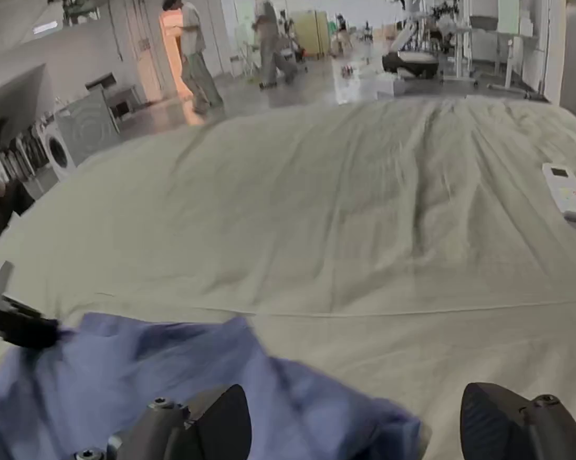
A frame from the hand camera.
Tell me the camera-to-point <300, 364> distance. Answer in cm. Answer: 21.4 cm.
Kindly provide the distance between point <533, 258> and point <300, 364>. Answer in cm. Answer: 25.3 cm.
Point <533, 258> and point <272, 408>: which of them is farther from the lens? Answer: Point <533, 258>.
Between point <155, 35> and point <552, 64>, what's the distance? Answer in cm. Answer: 815.4 cm.
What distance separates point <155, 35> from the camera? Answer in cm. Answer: 625.6 cm.
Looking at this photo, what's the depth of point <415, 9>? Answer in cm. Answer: 270.9 cm.
